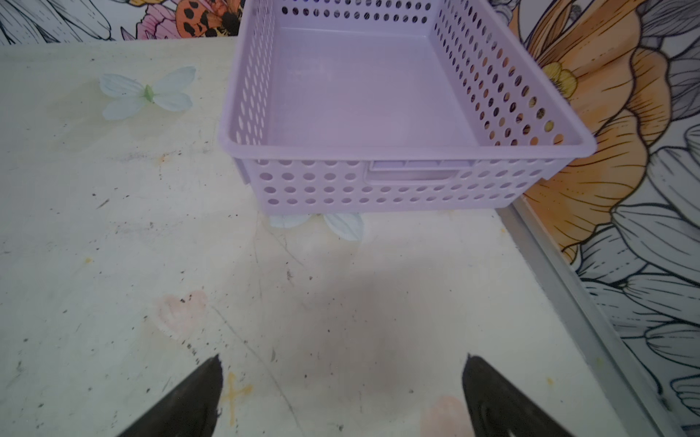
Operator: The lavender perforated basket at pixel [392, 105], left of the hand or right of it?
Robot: right
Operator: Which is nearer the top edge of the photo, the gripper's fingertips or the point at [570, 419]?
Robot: the gripper's fingertips
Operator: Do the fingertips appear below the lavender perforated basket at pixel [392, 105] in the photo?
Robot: yes
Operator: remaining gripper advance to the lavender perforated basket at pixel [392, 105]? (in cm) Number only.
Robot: 26.5
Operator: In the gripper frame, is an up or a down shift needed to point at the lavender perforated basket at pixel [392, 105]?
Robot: up
